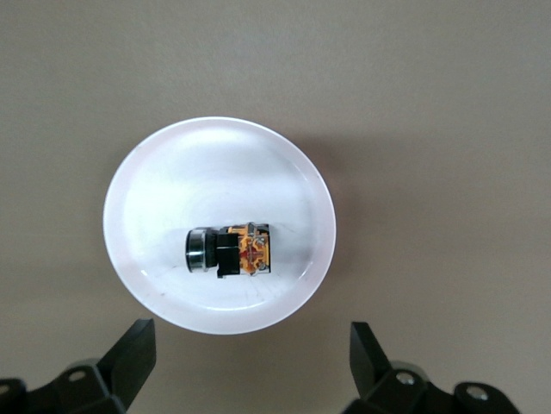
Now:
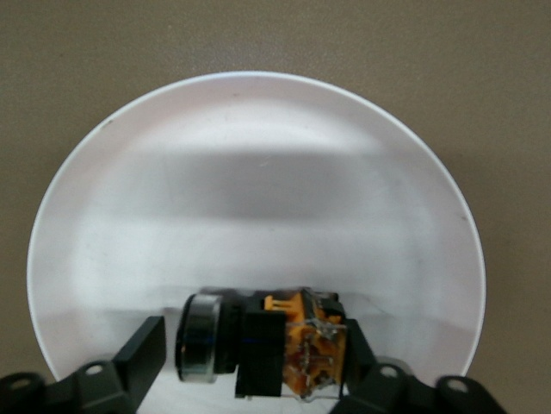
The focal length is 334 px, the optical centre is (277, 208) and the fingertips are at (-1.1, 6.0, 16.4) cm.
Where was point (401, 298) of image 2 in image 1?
[301, 223]
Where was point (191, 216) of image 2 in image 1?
[184, 189]
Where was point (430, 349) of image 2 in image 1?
[318, 248]
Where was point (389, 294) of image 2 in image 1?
[294, 221]
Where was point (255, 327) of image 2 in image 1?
[223, 241]
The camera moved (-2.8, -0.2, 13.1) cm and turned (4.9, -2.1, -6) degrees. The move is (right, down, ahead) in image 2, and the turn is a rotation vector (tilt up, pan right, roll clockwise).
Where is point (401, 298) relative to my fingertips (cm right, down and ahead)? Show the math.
In image 1: (301, 223)
Lens distortion: small
With the camera's turn undone = (301, 223) rotated by (-4.9, 2.1, 6) degrees = (310, 255)
Shift in x = 310 − 401 = -91 px
Pixels from centre = 310 − 277 = 33 px
Depth = (focal length × move right − pixels from centre × move ahead) ÷ shift = (334 × (-2.8) − 33 × 13.1) ÷ (-91) = (-935.2 − 432.3) ÷ (-91) = -1367.5 ÷ (-91) = 15.0 cm
Right of the camera = (x − centre x) × depth ÷ focal length = (401 − 277) × 15.0 ÷ 334 = 5.6 cm
Down from the camera = (y − centre y) × depth ÷ focal length = (298 − 208) × 15.0 ÷ 334 = 4.0 cm
From the fingertips = (right, down, depth) − fingertips = (5.6, 4.0, 15.0) − (-1.1, 6.0, 16.4) = (6.7, -2.0, -1.4) cm
Is that point where the fingertips would close? no
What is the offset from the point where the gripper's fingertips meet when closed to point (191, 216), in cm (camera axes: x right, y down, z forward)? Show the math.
In image 1: (184, 189)
Lens distortion: small
With the camera's turn undone = (184, 189) rotated by (-4.9, 2.1, 6) degrees = (198, 209)
Shift in x = 198 − 191 = 7 px, too small to triangulate
Depth ≈ 14.4 cm
Right of the camera = (x − centre x) × depth ÷ focal length = (191 − 277) × 14.4 ÷ 334 = -3.7 cm
Down from the camera = (y − centre y) × depth ÷ focal length = (216 − 208) × 14.4 ÷ 334 = 0.3 cm
From the fingertips = (right, down, depth) − fingertips = (-3.7, 0.3, 14.4) − (-1.1, 6.0, 16.4) = (-2.6, -5.7, -2.0) cm
Is that point where the fingertips would close? no
